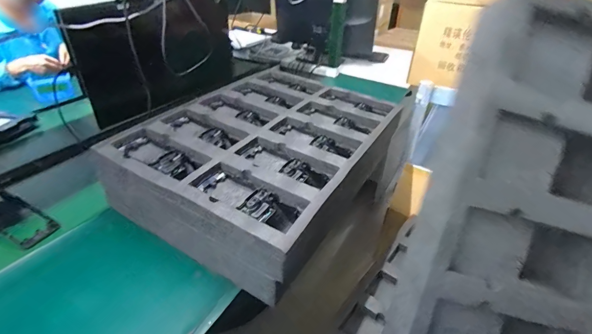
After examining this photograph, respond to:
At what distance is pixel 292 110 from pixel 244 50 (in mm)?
1011

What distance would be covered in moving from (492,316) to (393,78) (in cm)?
128.4

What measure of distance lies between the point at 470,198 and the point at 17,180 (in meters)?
0.979

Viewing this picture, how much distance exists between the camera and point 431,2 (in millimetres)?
1018

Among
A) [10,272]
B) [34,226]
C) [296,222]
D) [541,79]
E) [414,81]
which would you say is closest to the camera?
[541,79]

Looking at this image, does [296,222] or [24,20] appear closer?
[296,222]

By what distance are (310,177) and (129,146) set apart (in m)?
0.364

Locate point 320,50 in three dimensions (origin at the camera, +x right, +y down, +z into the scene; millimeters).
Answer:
(118, -564, 1592)

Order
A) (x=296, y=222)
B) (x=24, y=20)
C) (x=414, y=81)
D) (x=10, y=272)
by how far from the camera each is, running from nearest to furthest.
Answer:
(x=296, y=222) < (x=10, y=272) < (x=414, y=81) < (x=24, y=20)

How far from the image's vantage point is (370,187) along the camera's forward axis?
1.630 metres

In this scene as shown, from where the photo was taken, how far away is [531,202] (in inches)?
15.57

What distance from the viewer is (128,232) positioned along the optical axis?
624mm

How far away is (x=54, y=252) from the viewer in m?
0.588

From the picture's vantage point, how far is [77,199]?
750 mm

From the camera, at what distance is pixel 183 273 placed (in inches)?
22.87

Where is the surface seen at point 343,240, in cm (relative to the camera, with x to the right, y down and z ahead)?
(22.4, 34.2, 153.2)

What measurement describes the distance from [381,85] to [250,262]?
1.112 meters

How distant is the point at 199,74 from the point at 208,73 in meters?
0.046

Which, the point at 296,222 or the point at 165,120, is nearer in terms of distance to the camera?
the point at 296,222

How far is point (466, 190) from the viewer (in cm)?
37.8

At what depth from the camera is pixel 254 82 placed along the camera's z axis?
0.942 meters

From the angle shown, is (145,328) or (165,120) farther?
(165,120)

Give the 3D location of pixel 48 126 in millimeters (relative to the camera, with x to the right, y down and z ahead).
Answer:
(-768, -125, 1016)
